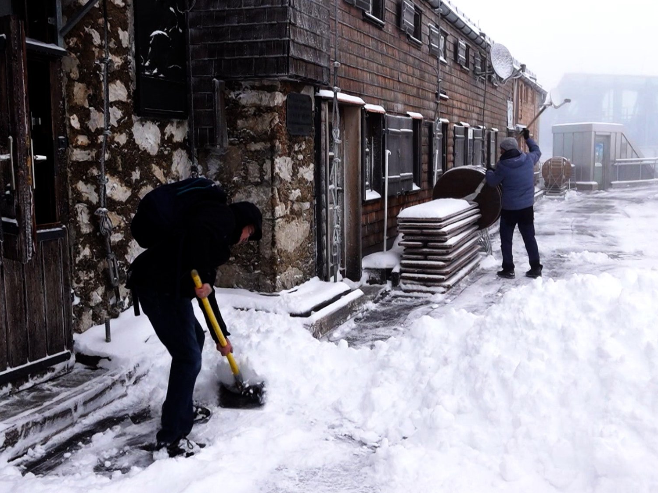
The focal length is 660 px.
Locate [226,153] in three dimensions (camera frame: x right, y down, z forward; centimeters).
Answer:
(-110, -101, 722)

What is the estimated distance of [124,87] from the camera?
6076 millimetres

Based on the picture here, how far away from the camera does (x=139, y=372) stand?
5.43 m

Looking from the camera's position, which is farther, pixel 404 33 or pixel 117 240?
pixel 404 33

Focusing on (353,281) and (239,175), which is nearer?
(239,175)

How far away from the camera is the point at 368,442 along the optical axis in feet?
14.5

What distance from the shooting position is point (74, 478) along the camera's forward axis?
390cm

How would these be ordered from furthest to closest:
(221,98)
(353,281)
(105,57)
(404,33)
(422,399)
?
(404,33) → (353,281) → (221,98) → (105,57) → (422,399)

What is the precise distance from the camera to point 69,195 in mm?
5539

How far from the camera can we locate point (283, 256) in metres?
7.30

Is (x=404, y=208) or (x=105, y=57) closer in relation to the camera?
(x=105, y=57)

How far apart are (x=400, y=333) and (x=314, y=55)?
3224 mm

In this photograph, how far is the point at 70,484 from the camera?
3806 mm

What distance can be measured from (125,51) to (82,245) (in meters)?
1.80

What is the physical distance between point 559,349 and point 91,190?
407 cm

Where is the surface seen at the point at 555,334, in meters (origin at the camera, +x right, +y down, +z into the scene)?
(1.81, 0.71, 5.18)

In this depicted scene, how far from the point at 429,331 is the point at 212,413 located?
6.87 ft

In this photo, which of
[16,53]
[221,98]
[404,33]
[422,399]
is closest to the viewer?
[16,53]

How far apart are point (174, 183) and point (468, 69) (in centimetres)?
1492

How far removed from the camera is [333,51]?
28.2 ft

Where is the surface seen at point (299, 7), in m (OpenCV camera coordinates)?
(-0.31, -2.54, 7.03)

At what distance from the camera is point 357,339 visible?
6861mm

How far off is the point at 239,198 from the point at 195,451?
350 centimetres
